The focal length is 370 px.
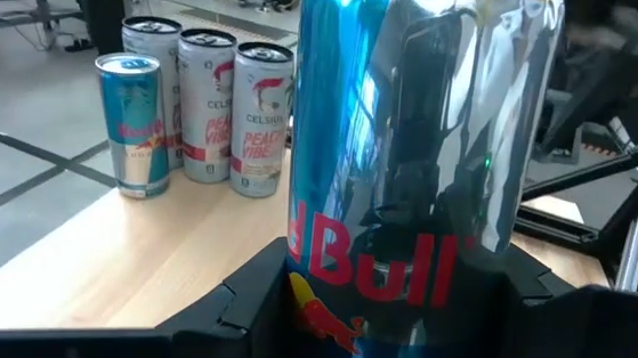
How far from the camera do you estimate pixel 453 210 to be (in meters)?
0.07

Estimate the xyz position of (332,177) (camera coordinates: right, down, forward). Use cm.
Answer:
(0.3, 0.0, 7.1)

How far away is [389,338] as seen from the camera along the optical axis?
7.1cm

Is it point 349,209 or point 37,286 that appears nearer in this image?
point 349,209

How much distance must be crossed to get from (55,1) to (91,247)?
12.666ft

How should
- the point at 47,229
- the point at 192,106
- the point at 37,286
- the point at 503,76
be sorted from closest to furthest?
the point at 503,76
the point at 37,286
the point at 192,106
the point at 47,229

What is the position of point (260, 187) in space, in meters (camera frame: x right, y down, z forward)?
(-0.064, 0.010, 0.406)

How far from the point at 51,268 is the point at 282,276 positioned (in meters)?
0.31

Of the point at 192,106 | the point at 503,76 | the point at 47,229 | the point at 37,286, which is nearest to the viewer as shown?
the point at 503,76

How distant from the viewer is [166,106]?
1.230ft

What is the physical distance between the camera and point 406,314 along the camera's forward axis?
6.9 centimetres

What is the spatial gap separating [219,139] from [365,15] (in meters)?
0.34

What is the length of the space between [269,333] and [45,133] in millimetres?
2634

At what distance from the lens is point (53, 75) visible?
2767mm

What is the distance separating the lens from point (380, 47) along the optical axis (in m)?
0.06

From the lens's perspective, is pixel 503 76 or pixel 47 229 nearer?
pixel 503 76

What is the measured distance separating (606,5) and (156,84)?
34.1 cm

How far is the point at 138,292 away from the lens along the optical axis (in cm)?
29.4

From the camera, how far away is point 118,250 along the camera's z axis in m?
0.33

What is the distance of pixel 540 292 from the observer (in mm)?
67

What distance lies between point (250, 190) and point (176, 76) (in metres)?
0.14

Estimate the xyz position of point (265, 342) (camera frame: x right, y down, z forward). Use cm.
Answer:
(-1.0, 2.9, 6.5)
